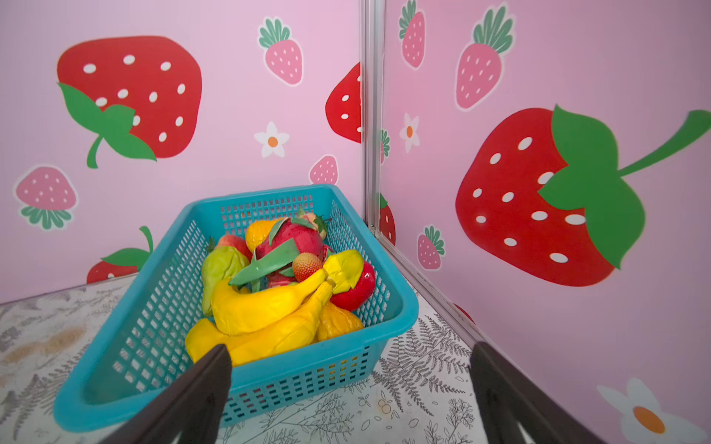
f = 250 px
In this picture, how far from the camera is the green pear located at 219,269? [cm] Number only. 34.8
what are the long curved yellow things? bananas, likely fake ones
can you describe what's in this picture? a teal plastic basket of colorful fruit sits on a patterned surface, in front of pink walls decorated with strawberries and flowers.
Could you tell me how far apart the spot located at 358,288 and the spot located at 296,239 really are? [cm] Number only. 12.5
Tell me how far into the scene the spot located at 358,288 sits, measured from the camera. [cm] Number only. 27.1
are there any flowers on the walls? yes, there are white flowers with orange centers on the walls.
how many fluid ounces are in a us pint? there are 16 us fluid ounces in a us pint.
